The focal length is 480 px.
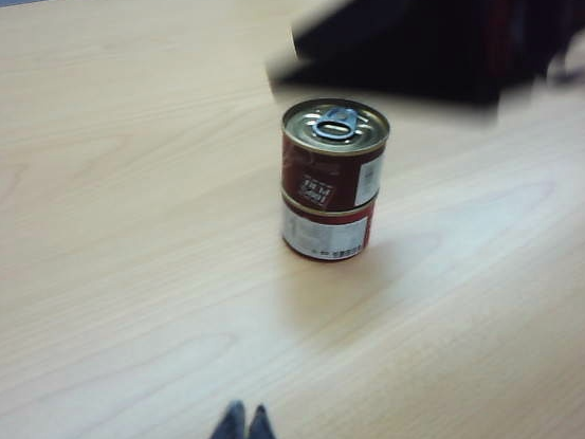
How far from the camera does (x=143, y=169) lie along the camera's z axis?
340 mm

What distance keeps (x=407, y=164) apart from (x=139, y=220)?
7.46 inches

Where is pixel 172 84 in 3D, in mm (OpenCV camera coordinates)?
(-109, -123, 443)

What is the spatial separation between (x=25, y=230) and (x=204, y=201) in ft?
0.351

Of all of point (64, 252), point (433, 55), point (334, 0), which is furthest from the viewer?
point (334, 0)

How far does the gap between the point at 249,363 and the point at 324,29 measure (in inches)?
5.92

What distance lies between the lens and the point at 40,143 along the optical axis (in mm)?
364

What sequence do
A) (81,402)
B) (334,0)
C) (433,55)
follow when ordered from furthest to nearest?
(334,0)
(81,402)
(433,55)

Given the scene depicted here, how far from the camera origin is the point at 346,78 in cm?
20.1

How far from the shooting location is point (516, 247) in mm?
283

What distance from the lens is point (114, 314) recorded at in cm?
24.3

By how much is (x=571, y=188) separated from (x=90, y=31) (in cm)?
50.0

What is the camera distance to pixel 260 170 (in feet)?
1.116

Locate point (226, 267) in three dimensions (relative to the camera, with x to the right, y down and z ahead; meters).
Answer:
(-0.037, 0.027, 0.269)

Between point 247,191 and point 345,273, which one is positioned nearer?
point 345,273

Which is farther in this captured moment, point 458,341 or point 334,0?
point 334,0

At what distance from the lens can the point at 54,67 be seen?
1.529 feet

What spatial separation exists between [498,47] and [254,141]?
0.750 ft

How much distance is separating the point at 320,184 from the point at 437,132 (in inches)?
7.34

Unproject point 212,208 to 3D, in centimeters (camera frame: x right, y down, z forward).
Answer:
(-5.1, -0.7, 30.7)

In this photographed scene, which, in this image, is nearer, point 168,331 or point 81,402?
point 81,402

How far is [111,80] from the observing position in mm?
445

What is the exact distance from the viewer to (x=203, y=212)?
306 mm
